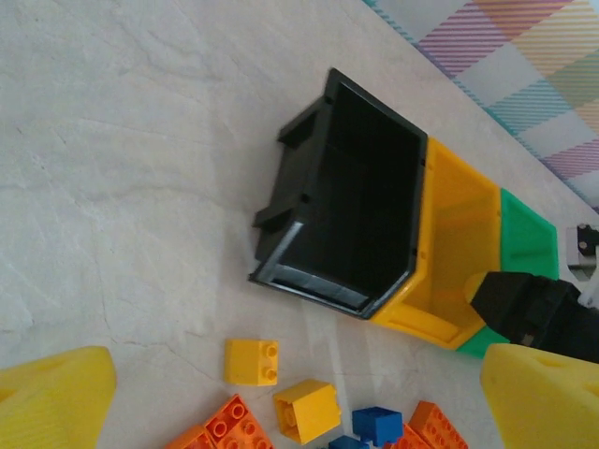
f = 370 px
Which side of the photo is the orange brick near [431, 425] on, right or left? Right.
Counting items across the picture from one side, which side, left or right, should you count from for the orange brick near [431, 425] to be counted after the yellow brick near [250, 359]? Left.
